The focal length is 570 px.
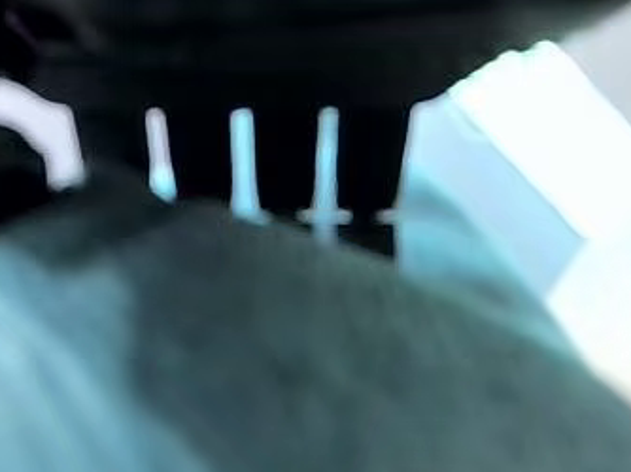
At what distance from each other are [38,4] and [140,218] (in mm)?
29

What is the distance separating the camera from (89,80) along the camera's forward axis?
0.087 metres

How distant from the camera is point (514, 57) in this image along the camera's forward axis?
0.201ft

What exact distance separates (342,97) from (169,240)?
2.5cm

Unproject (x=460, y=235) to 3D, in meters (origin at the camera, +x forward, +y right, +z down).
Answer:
(0.125, 0.031, 0.000)

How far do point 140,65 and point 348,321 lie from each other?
47 mm

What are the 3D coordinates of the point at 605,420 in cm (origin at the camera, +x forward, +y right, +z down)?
(6.3, 3.1, 1.9)

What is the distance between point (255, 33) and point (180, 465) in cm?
4.1

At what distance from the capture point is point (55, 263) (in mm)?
58

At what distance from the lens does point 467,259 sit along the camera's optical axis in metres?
0.117

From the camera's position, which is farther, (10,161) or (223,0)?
(10,161)

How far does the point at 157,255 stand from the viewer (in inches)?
2.41

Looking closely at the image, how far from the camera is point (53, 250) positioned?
6.0 cm

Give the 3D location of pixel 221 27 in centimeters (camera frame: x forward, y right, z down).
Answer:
(6.0, -1.0, -2.2)

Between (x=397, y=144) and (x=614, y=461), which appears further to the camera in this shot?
(x=397, y=144)

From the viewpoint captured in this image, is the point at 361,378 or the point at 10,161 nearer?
the point at 361,378

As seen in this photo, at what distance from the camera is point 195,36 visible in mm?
66

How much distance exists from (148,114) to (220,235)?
0.036m

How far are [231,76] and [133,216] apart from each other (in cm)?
2.1

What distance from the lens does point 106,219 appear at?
66mm

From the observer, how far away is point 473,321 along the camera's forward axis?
67mm
